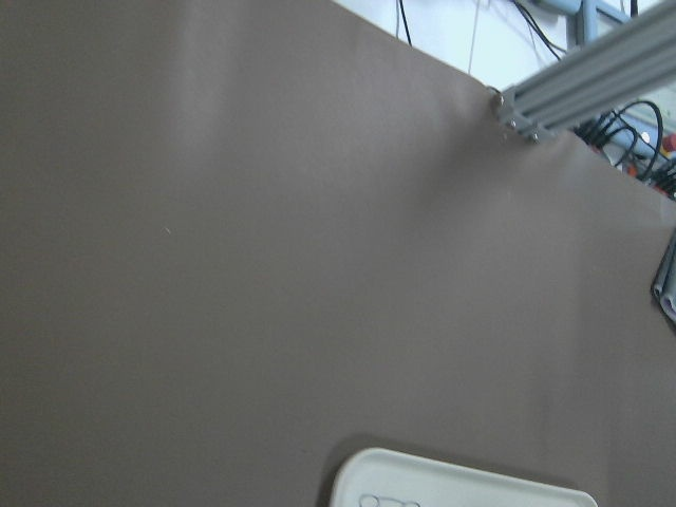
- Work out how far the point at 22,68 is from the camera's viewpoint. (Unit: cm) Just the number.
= 31.9
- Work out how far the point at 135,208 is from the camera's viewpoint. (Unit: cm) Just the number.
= 33.9
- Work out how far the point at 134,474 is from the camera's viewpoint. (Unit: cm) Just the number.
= 31.5
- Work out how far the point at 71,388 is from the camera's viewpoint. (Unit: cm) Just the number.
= 30.6
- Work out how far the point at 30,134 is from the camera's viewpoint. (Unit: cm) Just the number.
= 31.6
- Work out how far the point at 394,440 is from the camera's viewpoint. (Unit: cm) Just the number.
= 40.5
